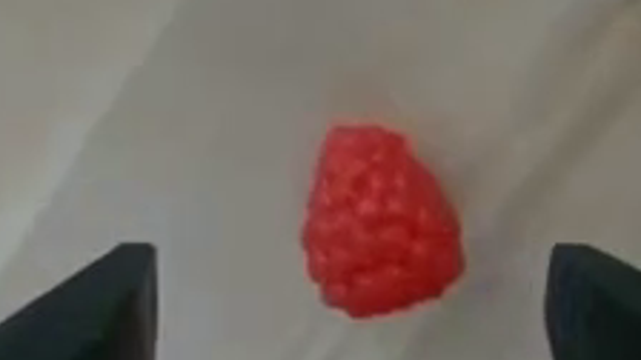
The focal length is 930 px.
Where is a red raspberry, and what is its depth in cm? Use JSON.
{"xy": [384, 255], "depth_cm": 13.4}
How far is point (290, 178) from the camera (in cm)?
14.1
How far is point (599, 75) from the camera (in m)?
0.135
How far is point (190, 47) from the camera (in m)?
0.138
